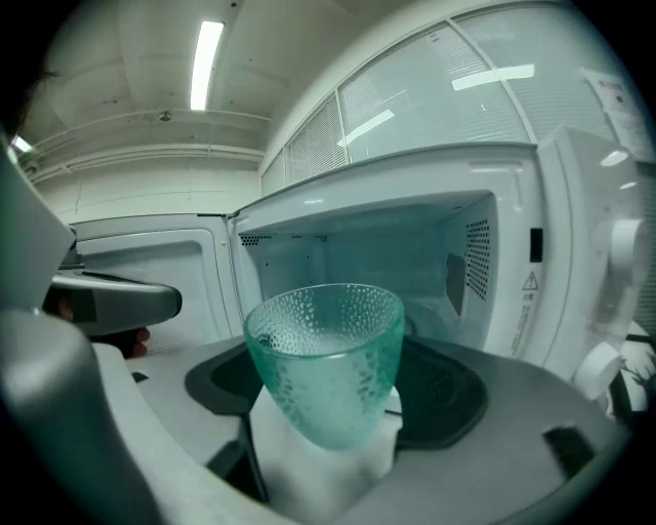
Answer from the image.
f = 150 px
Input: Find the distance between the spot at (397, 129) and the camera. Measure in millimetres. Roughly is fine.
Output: Roughly 711 mm.
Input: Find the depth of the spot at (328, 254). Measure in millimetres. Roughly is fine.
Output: About 432 mm from the camera.
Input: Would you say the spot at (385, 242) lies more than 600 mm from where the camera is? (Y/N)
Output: N
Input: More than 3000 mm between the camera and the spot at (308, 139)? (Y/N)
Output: N
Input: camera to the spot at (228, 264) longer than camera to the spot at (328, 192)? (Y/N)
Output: Y
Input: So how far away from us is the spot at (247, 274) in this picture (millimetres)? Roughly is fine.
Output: Its depth is about 221 mm.
